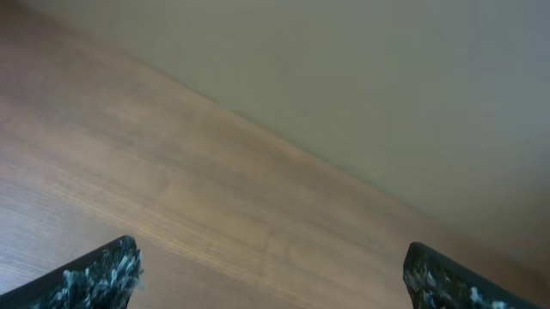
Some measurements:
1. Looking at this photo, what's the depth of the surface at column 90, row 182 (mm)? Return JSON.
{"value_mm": 330}
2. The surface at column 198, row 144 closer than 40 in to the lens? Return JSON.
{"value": true}
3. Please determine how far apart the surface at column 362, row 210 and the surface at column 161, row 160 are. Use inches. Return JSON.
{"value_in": 16.3}
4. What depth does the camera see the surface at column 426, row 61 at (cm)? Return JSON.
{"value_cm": 54.8}
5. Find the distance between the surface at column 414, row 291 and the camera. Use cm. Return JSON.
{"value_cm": 8.9}
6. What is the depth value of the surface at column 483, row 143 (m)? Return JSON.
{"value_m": 0.626}
